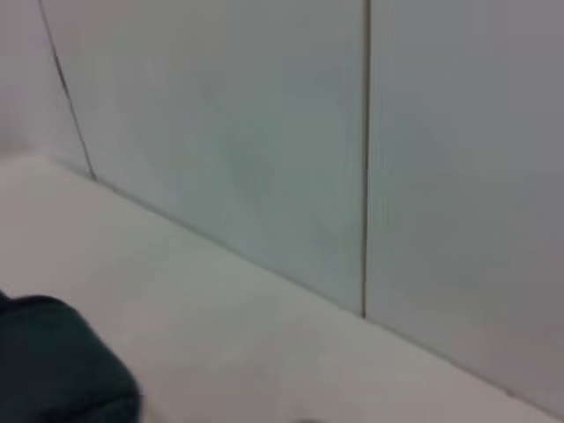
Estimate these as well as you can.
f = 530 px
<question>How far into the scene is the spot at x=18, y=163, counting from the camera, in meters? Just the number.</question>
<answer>0.716</answer>
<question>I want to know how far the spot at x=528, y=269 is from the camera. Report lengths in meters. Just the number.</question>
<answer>0.305</answer>
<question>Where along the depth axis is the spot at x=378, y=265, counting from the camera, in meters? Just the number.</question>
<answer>0.380</answer>
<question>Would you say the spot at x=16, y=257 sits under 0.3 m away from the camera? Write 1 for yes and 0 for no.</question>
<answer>0</answer>
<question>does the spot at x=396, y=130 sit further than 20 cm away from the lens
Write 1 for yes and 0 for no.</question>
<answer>1</answer>
